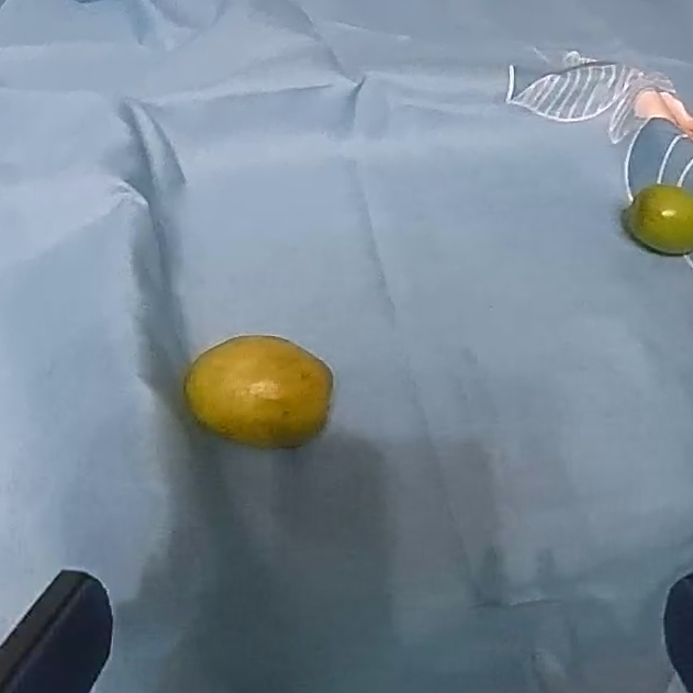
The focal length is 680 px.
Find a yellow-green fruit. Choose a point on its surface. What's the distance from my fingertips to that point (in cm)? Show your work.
Where the fingertips would meet: pixel (395, 563), depth ≈ 13.1 cm
Yellow-green fruit: pixel (260, 392), depth ≈ 19.3 cm
Forward = object depth − fingertip depth = 19.3 − 13.1 = 6.2 cm
Right of the fingertips ≈ -3.9 cm
Down from the fingertips ≈ -3.3 cm
Distance = √(forward² + right² + down²) = √(6.2² + (-3.9)² + (-3.3)²) = 8.0 cm
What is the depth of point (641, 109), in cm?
33.9
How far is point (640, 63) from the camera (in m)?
0.423
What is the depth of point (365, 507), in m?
0.205
